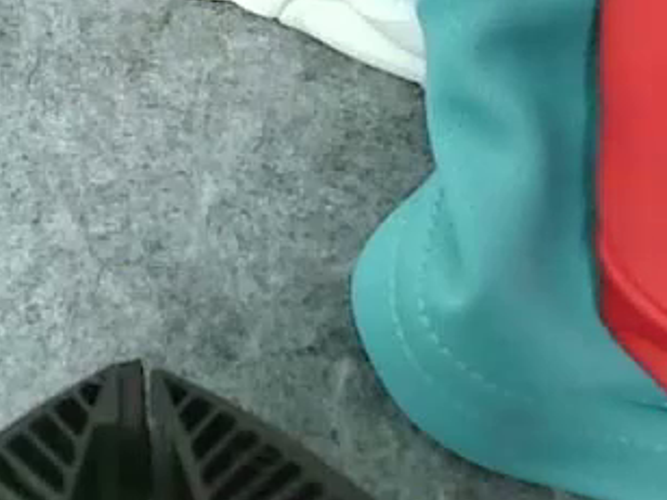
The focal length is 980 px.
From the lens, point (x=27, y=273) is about 0.15 m away.
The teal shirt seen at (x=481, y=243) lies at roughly 0.13 m from the camera.
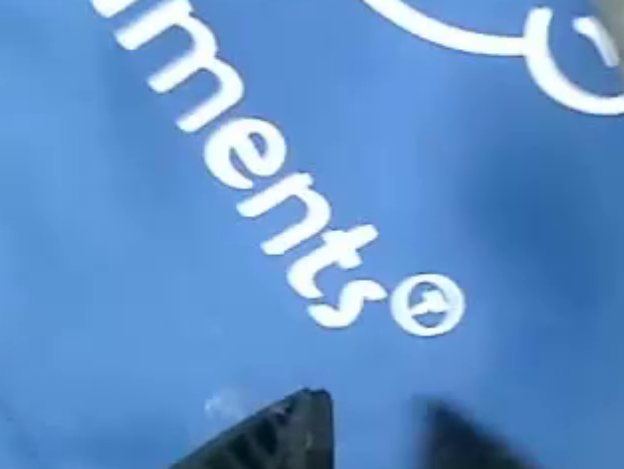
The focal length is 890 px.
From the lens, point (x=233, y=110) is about 0.17 m away.
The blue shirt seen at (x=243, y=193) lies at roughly 0.17 m from the camera.
